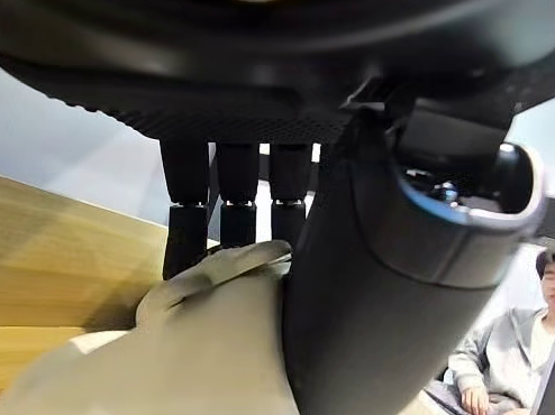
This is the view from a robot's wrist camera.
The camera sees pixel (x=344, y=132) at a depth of 6.2 cm.
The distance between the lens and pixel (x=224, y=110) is 6.4 cm.
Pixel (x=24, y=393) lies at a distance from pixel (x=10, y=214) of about 11.4 cm.
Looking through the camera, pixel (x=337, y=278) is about 6.1 cm away.
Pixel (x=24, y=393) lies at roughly 9.0 cm from the camera.
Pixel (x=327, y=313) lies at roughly 6.5 cm from the camera.
